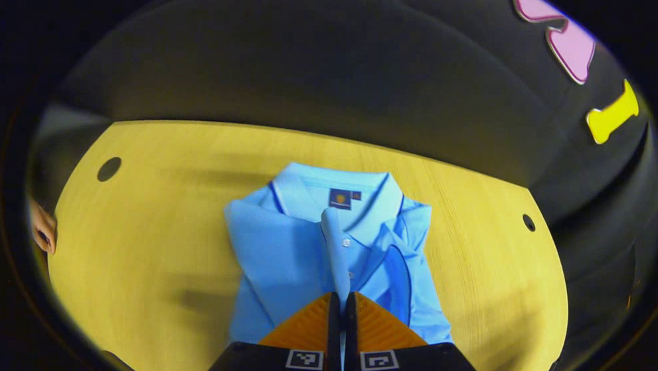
How far is the light blue shirt at [280, 256] to the spot at [174, 145], in m? Digits only.
Answer: 0.273
Could you figure out which of the spot at [396, 352] and the light blue shirt at [280, 256] is farther away?
Answer: light blue shirt at [280, 256]
The spot at [273, 352] — depth, in m? Digits only.
Answer: 0.056
Between the spot at [396, 352] and the spot at [273, 352], how far is it, in m? Digits only.
Answer: 0.048
Please identify which of the spot at [266, 129] and the spot at [359, 65] is nearest the camera.
Answer: spot at [359, 65]
The spot at [174, 145] or the spot at [317, 276], farther from camera?
Answer: spot at [174, 145]
How far back from the lens is the spot at [341, 139], in m? Digits only.
Answer: 0.346
